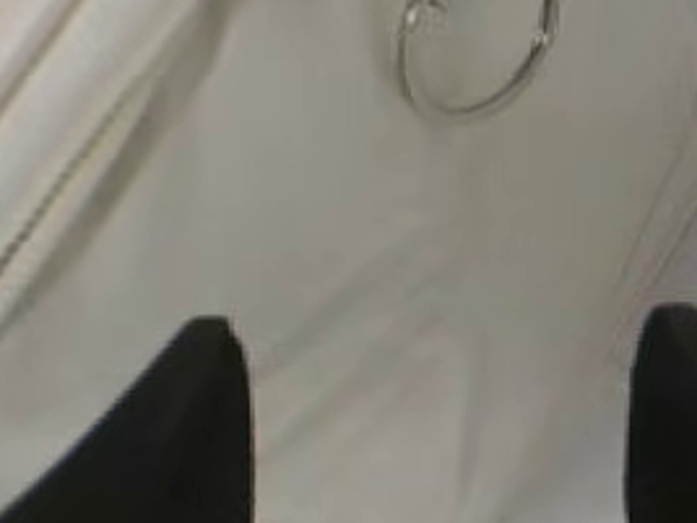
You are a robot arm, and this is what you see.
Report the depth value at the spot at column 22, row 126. 15.0 cm.
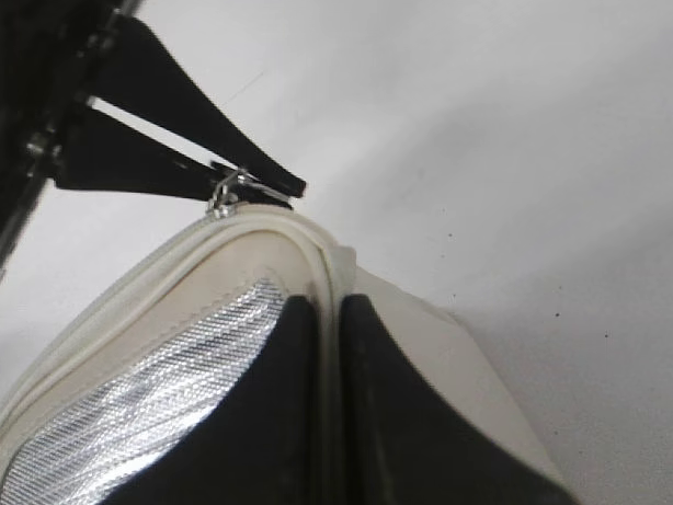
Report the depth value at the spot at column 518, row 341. 22.6 cm.
